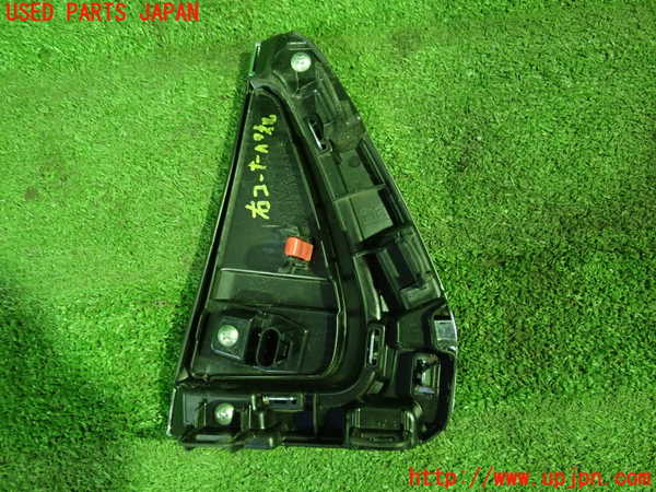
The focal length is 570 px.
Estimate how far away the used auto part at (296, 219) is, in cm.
45.2
